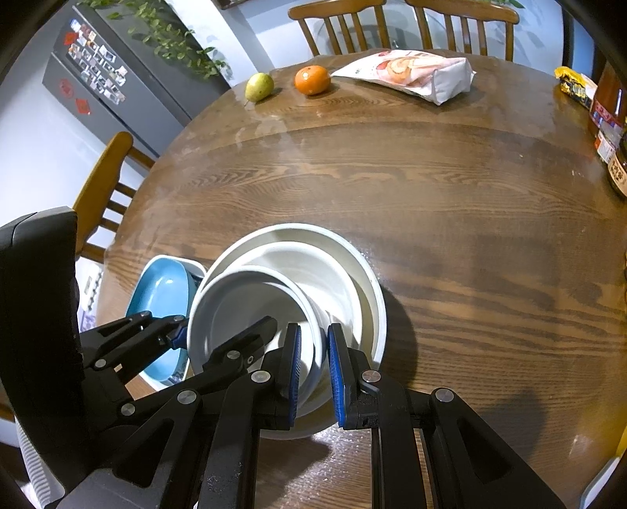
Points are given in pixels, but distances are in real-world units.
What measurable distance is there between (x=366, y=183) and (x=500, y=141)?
0.610 feet

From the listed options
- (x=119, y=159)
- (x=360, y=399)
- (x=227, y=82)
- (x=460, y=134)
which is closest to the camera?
(x=360, y=399)

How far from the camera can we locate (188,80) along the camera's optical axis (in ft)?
2.93

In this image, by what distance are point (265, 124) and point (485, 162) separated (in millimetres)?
336

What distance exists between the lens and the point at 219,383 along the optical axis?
0.09 m

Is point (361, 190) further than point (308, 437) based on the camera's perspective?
Yes

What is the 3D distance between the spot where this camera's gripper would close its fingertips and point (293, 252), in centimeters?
5.9

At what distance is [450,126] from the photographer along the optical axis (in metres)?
0.22

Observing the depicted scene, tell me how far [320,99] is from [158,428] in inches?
17.27

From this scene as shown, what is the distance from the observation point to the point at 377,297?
13.0 cm

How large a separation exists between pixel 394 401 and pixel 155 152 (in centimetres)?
173.9

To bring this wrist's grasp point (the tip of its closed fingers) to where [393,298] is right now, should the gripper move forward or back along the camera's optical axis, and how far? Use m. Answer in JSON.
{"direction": "forward", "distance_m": 0.052}

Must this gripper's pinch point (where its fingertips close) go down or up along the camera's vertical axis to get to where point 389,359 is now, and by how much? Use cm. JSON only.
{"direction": "down", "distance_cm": 3.2}

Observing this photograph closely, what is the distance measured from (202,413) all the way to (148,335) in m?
0.08

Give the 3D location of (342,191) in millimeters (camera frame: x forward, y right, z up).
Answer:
(239, 32, 79)

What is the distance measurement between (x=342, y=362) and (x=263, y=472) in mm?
169

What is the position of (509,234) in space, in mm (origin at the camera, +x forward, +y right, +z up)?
(160, 176, 30)

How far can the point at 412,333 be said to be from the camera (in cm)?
16.6

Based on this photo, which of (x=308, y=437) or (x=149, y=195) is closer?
(x=308, y=437)

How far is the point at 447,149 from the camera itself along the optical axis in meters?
0.21

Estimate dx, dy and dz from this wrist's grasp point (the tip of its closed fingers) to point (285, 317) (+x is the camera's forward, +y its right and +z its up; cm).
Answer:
(3.2, -1.8, 0.3)

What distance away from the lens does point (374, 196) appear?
0.732 feet

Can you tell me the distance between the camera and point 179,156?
1.460 ft

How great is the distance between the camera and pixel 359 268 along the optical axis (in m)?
0.14

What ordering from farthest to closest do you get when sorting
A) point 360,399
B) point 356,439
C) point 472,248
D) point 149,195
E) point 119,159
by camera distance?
point 119,159 → point 149,195 → point 472,248 → point 356,439 → point 360,399

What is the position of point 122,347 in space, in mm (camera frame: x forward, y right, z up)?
(100, -107, -45)

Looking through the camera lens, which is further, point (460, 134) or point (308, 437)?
point (460, 134)
